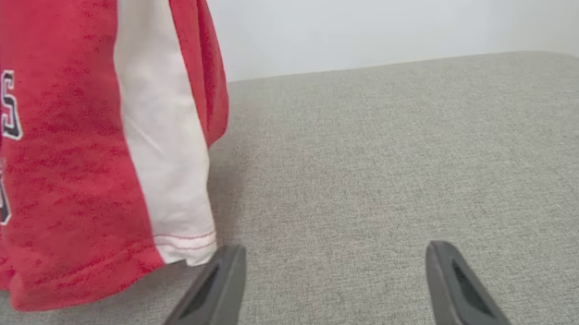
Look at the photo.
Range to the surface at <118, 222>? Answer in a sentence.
The depth is 8.5 in.
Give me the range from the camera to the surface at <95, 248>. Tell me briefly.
8.4 in, roughly.
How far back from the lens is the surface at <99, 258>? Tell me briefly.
Roughly 8.4 in.
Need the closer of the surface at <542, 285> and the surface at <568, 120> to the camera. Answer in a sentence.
The surface at <542, 285> is closest.
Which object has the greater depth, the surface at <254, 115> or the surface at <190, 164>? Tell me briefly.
The surface at <254, 115>, by depth.
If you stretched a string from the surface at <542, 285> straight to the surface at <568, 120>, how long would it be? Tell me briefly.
Straight line: 7.4 in.
